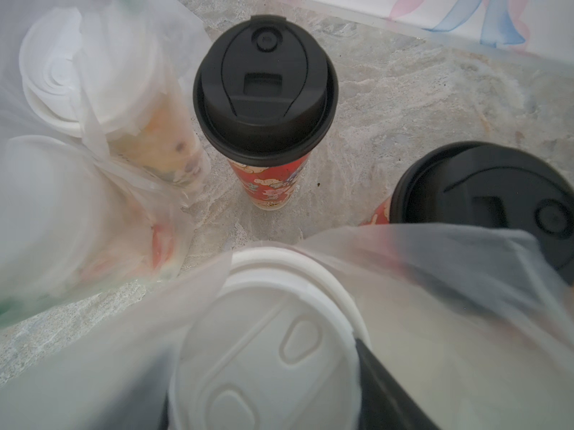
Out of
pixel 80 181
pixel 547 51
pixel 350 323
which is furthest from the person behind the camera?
pixel 547 51

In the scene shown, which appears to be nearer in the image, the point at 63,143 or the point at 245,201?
the point at 63,143

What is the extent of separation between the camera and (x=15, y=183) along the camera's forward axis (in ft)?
0.398

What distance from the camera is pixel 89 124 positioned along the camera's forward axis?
141 mm

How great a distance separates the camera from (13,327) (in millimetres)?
264

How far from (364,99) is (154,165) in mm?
291

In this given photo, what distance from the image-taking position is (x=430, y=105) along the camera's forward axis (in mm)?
355

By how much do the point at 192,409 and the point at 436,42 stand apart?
49.9cm

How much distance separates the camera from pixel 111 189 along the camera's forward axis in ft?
0.500

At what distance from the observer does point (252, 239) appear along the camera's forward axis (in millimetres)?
302

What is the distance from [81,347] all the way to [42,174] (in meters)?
0.244

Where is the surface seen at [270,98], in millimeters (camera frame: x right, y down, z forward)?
(-10, -62, 138)

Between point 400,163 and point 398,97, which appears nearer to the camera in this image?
point 400,163

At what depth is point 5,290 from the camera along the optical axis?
0.115 meters

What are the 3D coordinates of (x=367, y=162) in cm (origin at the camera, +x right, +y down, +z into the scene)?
(10.5, -6.5, 33.1)

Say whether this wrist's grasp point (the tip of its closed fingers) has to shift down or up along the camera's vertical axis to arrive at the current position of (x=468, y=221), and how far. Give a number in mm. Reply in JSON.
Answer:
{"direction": "up", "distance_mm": 48}

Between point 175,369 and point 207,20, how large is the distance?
45.8 cm

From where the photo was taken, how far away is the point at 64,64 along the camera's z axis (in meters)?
0.137

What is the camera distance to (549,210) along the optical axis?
0.419 feet

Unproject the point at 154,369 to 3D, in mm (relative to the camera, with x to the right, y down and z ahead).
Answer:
(-40, 43, 69)

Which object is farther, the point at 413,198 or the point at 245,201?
the point at 245,201

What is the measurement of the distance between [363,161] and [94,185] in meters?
0.296

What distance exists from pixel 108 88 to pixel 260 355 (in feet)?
0.537

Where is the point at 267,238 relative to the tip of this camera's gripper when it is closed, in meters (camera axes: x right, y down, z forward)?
(-0.019, -0.024, 0.208)

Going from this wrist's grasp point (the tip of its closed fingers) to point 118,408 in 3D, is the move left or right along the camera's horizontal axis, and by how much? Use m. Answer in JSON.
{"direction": "left", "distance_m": 0.035}

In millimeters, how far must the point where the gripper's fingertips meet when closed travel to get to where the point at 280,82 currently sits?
133

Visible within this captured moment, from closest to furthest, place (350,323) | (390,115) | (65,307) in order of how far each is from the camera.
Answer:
(350,323) < (65,307) < (390,115)
